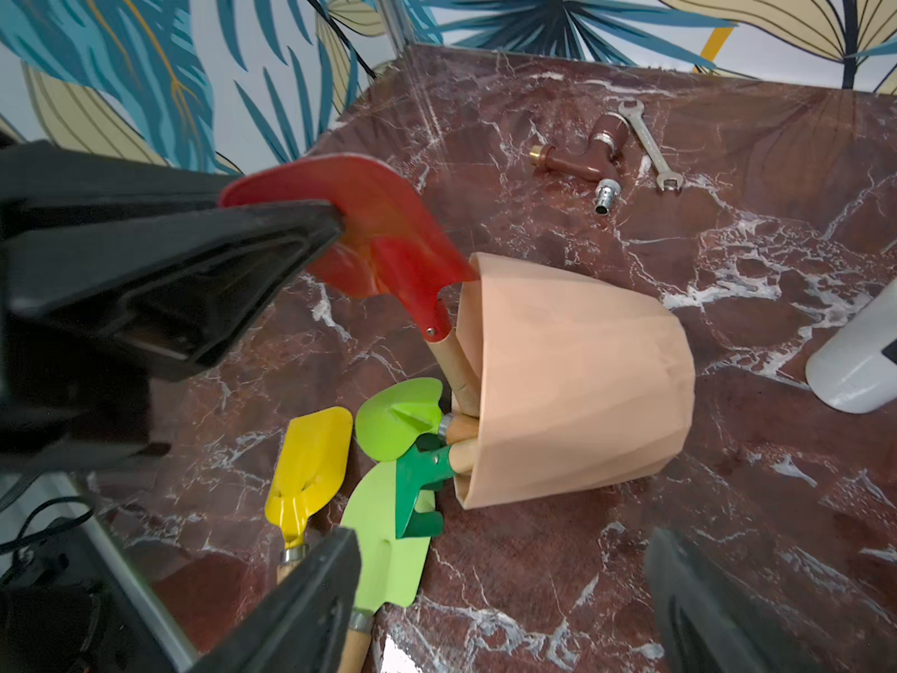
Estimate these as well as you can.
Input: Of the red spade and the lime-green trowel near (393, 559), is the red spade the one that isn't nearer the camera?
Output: No.
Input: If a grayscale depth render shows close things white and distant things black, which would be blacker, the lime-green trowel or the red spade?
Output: The lime-green trowel.
